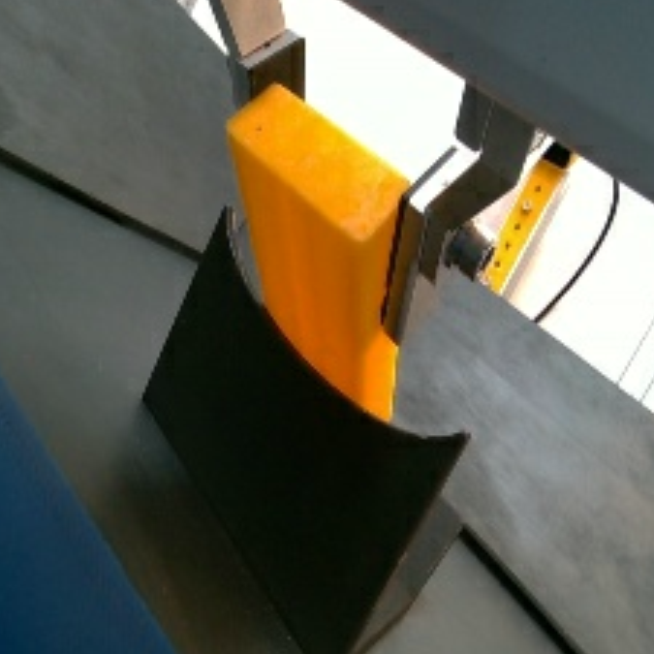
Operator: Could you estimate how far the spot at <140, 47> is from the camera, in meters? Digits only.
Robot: 0.421
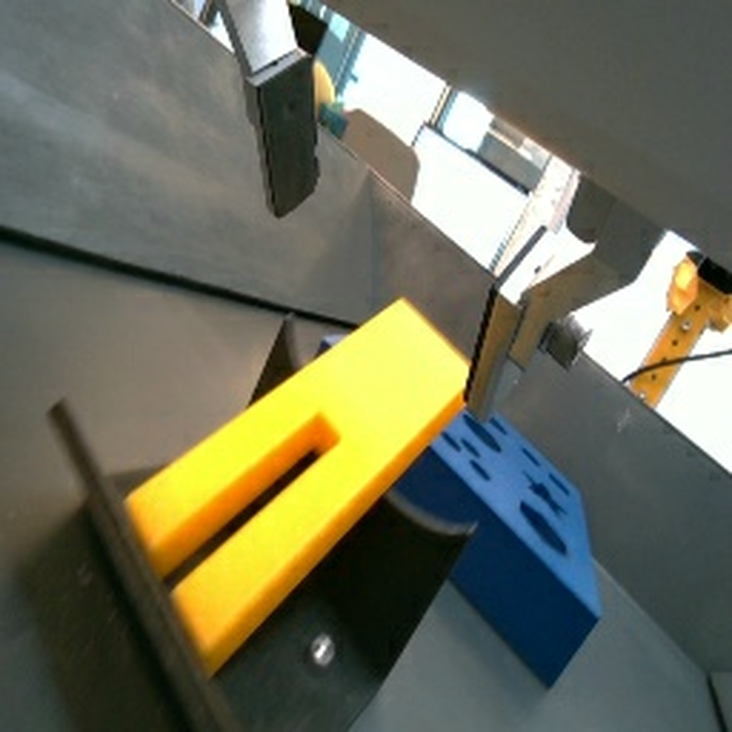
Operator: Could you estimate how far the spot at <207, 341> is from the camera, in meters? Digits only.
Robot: 0.339
